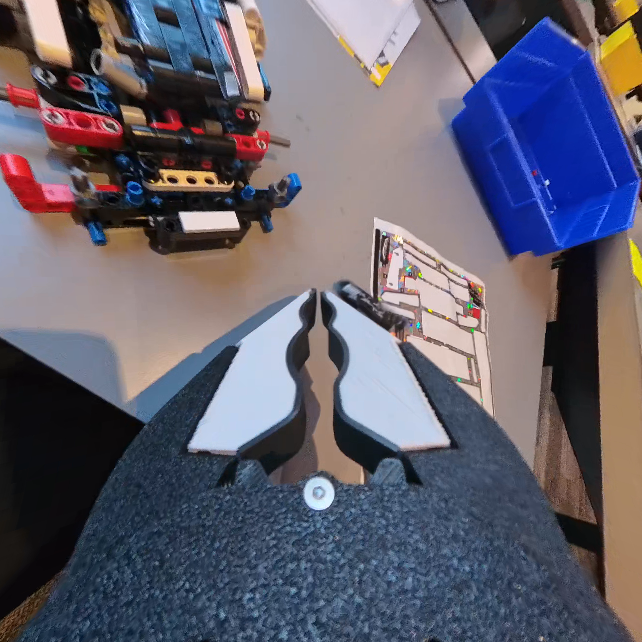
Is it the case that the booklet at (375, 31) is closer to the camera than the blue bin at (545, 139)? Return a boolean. true
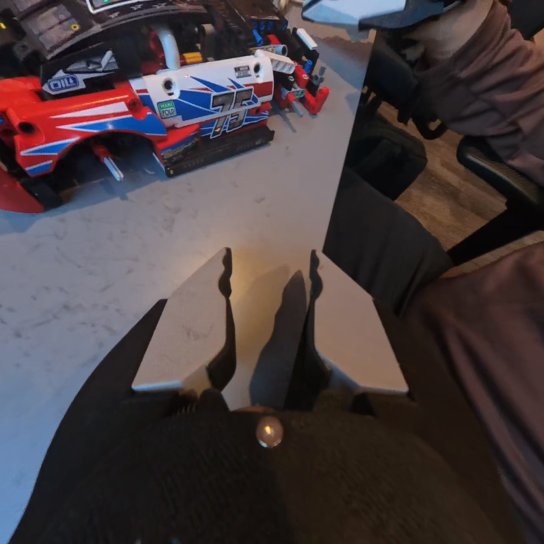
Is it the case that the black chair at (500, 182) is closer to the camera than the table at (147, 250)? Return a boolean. false
